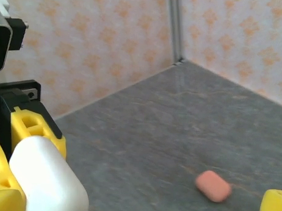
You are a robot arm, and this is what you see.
<question>Is the pink case located at (212, 186) on the left or right of the gripper as seen in the photo?</question>
<answer>right</answer>
<question>Give the along-axis distance from the fingertip plane to the pink case located at (212, 186). A rough figure will do. Write numbers in words.</question>
<answer>twenty-six centimetres</answer>
